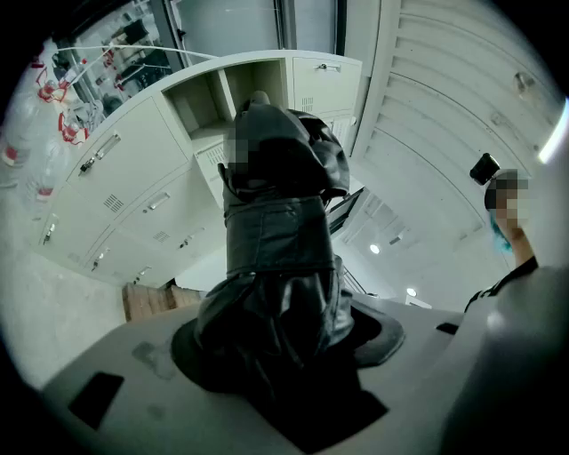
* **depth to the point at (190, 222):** 58 centimeters.
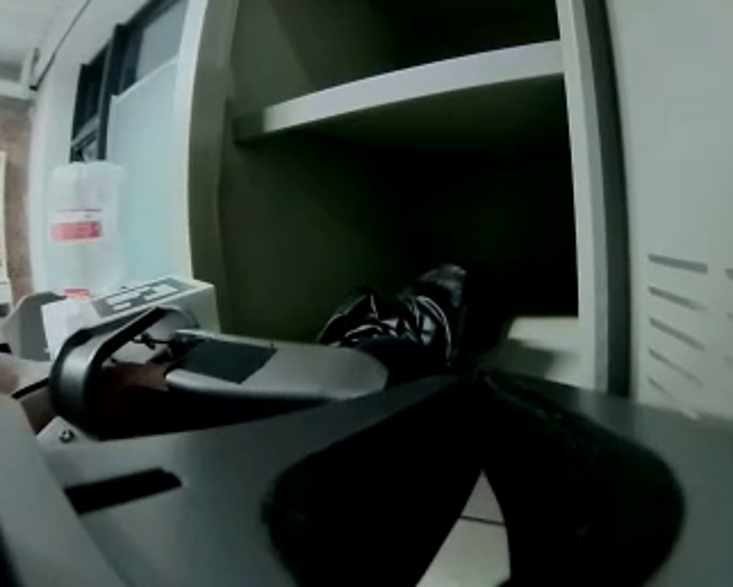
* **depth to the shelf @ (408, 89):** 18 centimeters.
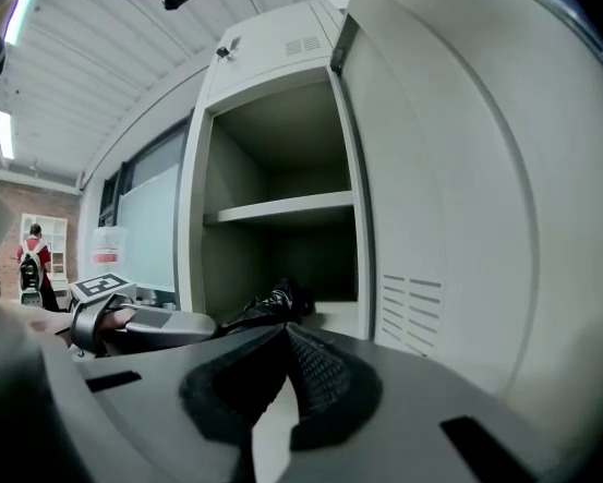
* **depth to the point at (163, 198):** 130 centimeters.
